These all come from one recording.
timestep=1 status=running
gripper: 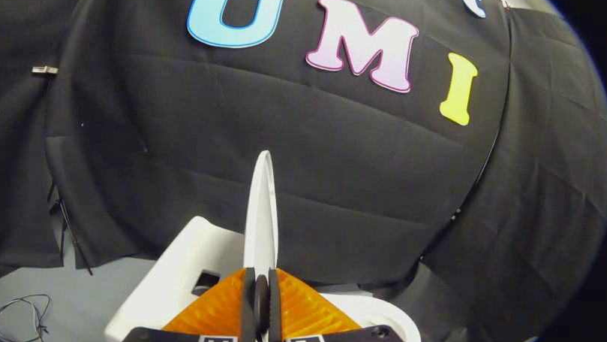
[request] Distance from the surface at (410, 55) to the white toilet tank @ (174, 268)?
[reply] 98.2 centimeters
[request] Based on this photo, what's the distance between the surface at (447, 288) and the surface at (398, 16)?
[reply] 141.6 centimeters
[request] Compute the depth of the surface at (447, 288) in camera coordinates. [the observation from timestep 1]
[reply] 94.2 centimeters
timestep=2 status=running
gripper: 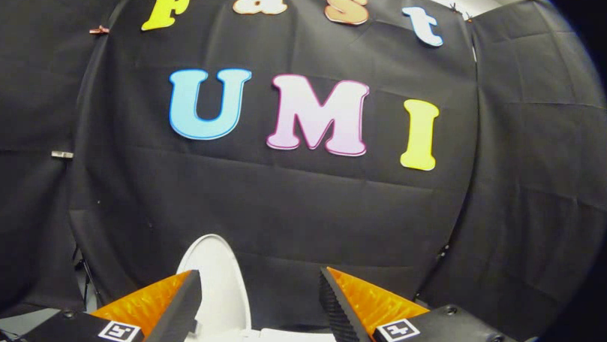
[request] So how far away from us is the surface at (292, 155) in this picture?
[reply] 89.2 centimeters
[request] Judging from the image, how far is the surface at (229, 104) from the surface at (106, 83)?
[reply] 66.4 centimeters
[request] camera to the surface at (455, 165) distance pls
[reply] 92.7 centimeters
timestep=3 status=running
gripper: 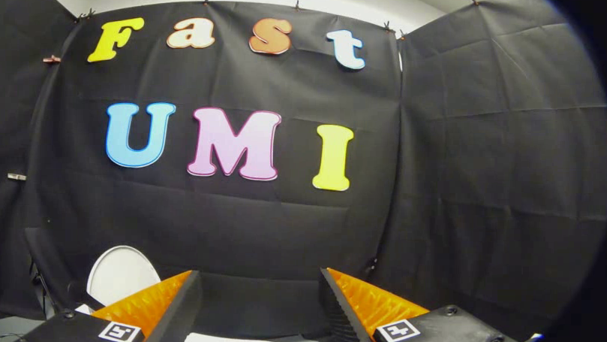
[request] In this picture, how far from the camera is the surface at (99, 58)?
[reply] 74.9 centimeters
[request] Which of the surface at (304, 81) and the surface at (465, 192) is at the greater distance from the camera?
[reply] The surface at (304, 81)
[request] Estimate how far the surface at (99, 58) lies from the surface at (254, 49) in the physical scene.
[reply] 82.6 centimeters
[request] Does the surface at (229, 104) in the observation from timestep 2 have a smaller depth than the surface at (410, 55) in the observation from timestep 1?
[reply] Nope
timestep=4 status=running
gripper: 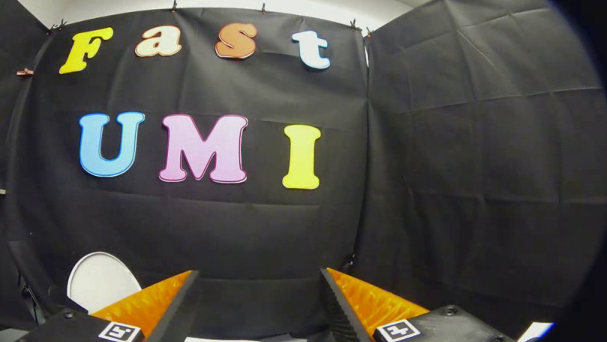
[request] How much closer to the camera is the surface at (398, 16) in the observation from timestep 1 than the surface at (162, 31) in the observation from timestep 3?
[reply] 19.7 centimeters
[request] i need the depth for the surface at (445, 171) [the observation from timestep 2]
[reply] 92.6 centimeters
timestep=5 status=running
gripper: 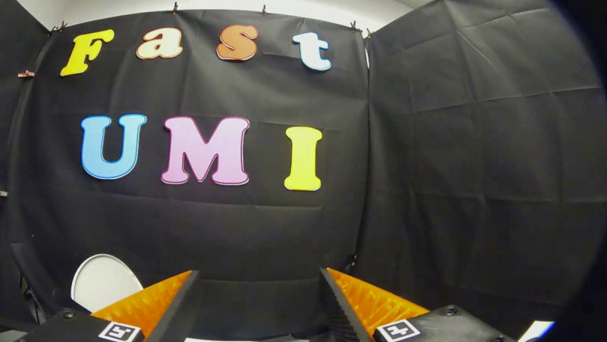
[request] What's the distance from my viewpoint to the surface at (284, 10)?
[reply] 111.7 centimeters
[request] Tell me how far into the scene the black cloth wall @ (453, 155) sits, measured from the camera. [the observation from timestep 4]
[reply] 81.7 centimeters
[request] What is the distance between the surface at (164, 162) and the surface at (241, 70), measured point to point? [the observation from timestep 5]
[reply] 59.0 centimeters
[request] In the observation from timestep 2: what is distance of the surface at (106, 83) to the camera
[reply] 78.1 centimeters
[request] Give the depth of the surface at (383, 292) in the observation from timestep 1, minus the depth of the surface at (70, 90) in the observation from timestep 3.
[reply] 64.4 centimeters
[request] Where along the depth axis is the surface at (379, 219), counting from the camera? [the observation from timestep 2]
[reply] 93.1 centimeters
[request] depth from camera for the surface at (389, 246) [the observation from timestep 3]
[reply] 106.7 centimeters
